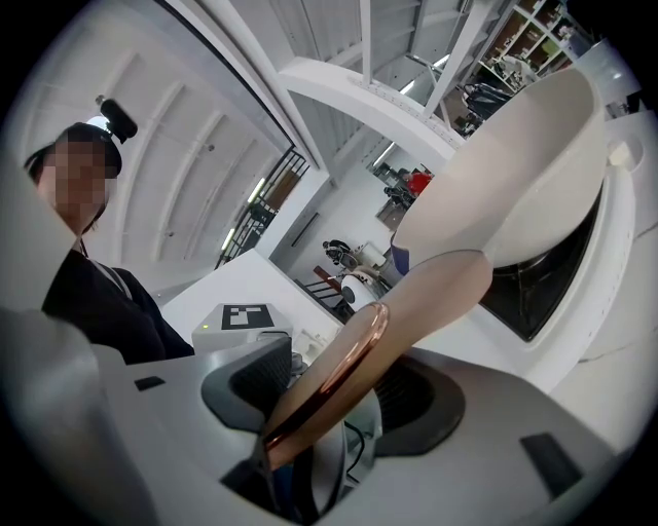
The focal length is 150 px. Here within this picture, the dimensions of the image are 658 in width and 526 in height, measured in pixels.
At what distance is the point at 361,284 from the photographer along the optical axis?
1298 millimetres

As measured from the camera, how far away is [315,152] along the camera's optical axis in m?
2.269

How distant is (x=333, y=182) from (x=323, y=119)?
76.42 inches

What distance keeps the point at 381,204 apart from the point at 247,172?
4.888 m

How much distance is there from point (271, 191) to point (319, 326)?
3.319 m

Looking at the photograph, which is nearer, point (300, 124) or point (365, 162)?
point (300, 124)

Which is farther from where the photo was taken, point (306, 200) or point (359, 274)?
point (306, 200)

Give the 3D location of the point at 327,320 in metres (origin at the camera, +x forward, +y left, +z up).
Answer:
(1.826, 0.034, -0.681)

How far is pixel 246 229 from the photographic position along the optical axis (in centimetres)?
393.4

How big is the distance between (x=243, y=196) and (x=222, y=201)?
0.940 metres

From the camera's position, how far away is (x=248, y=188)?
5.441 metres

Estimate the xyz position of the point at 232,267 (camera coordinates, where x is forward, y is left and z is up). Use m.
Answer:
(1.805, 1.248, -0.045)

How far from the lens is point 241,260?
1.904 m

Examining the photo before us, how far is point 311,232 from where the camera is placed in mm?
4376

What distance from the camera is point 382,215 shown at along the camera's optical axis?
13.350ft

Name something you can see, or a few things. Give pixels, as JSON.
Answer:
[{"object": "black stove", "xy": [546, 289]}]

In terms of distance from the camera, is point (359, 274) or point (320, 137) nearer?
point (359, 274)

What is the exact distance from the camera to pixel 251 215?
3733 millimetres
